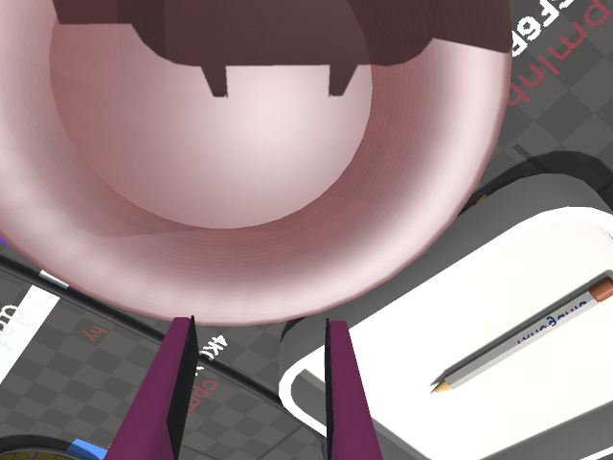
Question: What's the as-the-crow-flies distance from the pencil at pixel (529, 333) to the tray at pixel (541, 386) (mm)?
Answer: 51mm

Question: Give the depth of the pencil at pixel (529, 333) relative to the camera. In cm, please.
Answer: Maybe 26.7cm.

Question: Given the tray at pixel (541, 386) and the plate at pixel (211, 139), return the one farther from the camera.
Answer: The tray is the more distant one.

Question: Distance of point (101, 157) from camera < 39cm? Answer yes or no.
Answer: yes

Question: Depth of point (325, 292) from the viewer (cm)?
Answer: 23.9cm from the camera.

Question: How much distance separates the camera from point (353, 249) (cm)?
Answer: Somewhere near 23.0cm.

